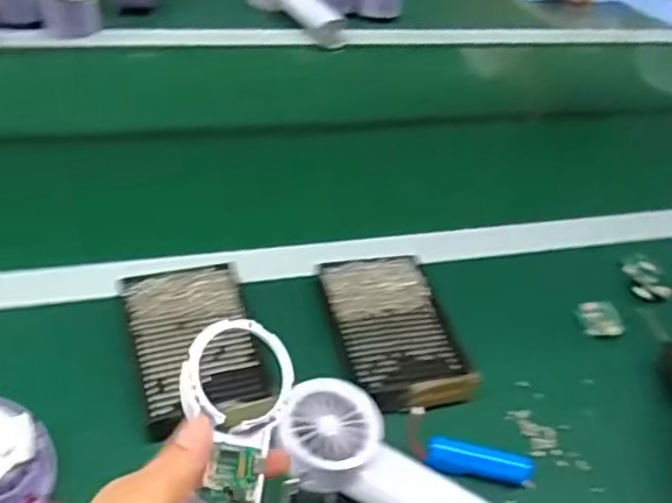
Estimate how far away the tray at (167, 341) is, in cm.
49.8
